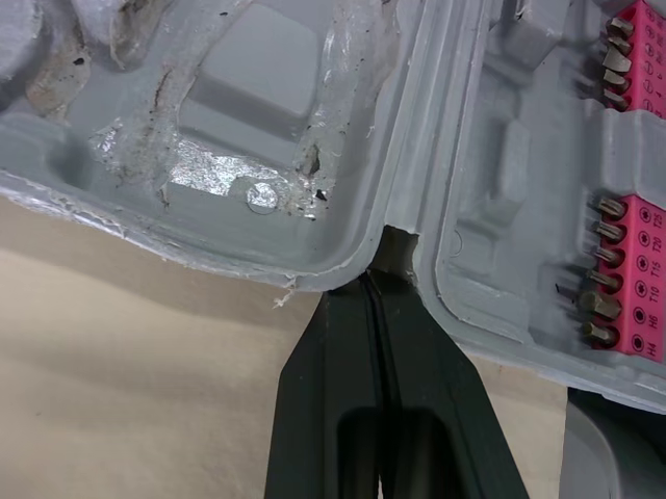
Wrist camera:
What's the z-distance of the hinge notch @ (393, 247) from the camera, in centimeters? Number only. 9.1
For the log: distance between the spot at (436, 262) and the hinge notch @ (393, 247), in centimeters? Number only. 1.0
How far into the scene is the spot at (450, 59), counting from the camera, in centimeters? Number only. 10.1
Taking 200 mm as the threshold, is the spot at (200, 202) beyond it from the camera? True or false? false
